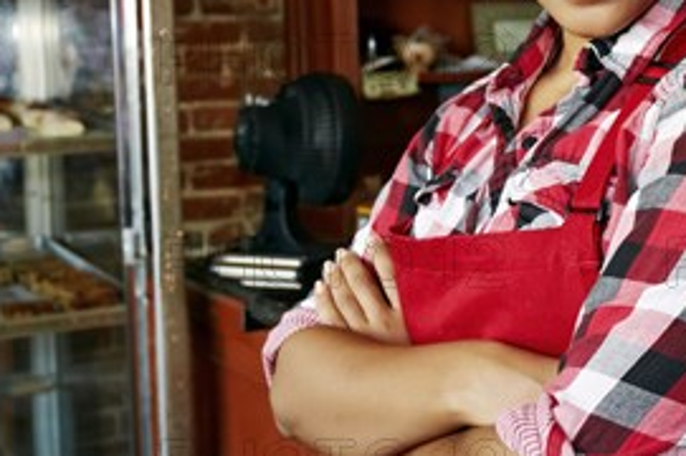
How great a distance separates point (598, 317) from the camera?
96cm

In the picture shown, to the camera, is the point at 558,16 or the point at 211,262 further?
the point at 211,262

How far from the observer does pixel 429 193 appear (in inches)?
50.9

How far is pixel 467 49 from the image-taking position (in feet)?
12.8

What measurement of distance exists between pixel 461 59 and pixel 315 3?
57 cm

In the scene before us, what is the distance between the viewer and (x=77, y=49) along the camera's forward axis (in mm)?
2929

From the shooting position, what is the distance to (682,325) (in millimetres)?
922

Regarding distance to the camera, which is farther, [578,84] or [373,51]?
[373,51]

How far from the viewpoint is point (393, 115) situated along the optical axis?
3789 mm

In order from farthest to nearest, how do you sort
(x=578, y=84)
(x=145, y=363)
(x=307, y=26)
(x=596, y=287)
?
(x=307, y=26) > (x=145, y=363) > (x=578, y=84) > (x=596, y=287)

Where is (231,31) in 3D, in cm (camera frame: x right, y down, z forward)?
(-31, -54, 351)

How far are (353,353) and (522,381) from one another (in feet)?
0.65

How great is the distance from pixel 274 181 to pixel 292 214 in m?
0.08

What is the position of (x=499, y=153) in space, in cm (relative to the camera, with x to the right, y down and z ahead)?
(15, -7, 122)

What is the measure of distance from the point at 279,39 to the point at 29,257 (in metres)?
0.96

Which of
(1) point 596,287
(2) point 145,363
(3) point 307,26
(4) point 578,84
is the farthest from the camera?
(3) point 307,26

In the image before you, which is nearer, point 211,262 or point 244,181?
point 211,262

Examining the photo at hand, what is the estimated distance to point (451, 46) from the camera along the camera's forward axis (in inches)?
153

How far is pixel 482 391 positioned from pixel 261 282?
1630mm

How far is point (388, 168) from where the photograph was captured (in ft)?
12.5

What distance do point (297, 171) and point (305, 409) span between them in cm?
139

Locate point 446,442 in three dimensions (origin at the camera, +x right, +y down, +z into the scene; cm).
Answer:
(9, 18, 111)

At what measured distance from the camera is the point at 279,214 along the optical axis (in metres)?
2.69
